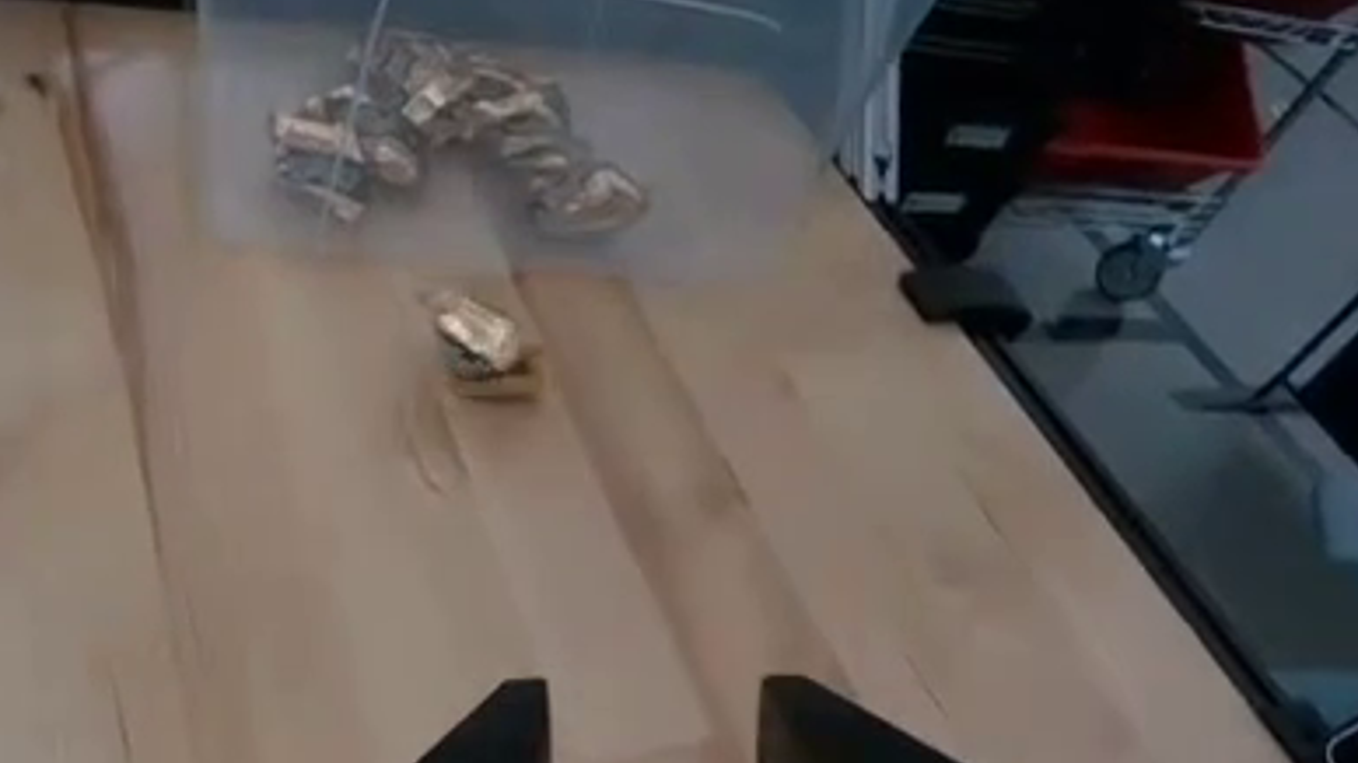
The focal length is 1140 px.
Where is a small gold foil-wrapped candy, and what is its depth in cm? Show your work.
Location: (495, 362)
Edges: (481, 302), (481, 397)
Size in pixels = 397 − 302 = 95 px
True size ≈ 3.0 cm
Depth = focal length × true size / size in pixels = 1140 × 3.0 / 95 = 36.0 cm
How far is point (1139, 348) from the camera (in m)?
2.25
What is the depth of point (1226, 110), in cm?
204.5
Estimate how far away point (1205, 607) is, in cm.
40.2
